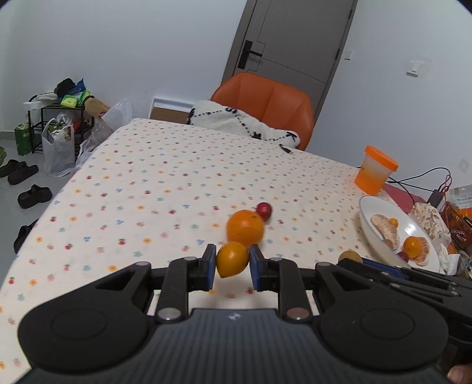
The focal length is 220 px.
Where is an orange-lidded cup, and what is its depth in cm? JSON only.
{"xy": [377, 167], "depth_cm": 45.1}
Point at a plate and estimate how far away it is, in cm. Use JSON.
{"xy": [371, 206], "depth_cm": 36.2}
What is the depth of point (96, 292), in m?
0.061
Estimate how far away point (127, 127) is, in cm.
40.8
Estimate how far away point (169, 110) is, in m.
1.479
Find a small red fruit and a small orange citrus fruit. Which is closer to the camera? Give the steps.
Small red fruit: at (266, 208), depth ≈ 27.0 cm
Small orange citrus fruit: at (233, 255), depth ≈ 13.6 cm
Compare the depths: 13.6 < 27.0
Closer: small orange citrus fruit
